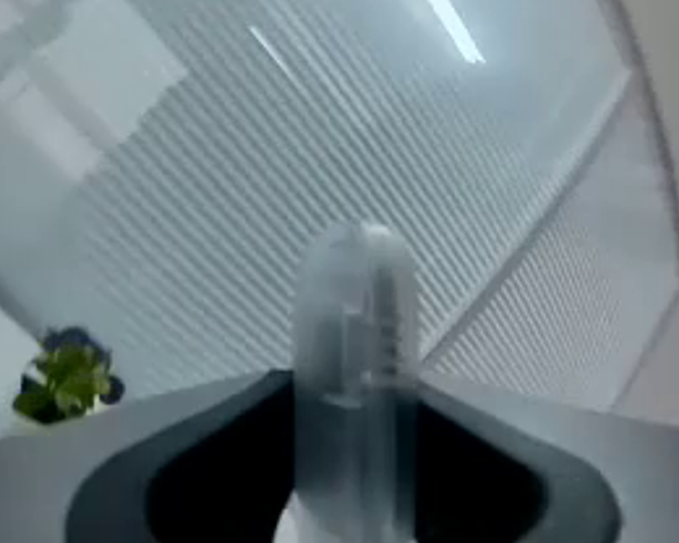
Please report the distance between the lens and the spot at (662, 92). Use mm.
994 millimetres
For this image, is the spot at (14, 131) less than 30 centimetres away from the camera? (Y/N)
N
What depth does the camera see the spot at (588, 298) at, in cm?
110 centimetres
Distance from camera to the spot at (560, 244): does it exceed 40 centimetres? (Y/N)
Y
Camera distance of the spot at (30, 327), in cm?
51 centimetres
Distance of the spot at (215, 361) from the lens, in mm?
664 millimetres
